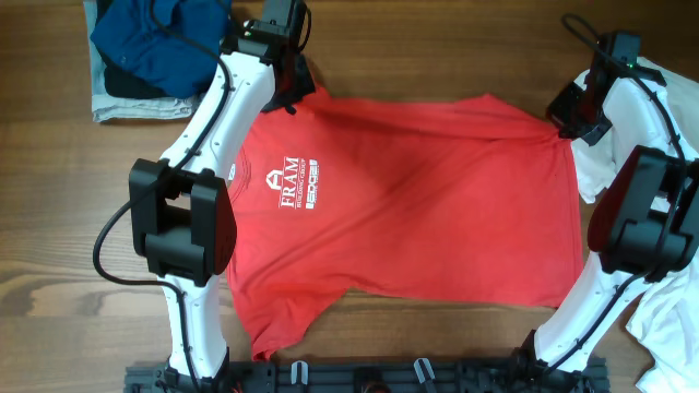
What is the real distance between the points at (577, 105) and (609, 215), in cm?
32.0
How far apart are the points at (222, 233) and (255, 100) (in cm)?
16.4
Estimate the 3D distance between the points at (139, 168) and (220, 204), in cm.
8.6
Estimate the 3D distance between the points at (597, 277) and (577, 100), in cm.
35.4
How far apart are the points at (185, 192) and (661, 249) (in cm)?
50.5
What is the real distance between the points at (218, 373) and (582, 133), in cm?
69.1
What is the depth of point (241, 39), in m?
0.60
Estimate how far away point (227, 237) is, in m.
0.54
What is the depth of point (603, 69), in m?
0.68
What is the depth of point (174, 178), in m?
0.51
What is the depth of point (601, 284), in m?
0.57
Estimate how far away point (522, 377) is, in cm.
71.1
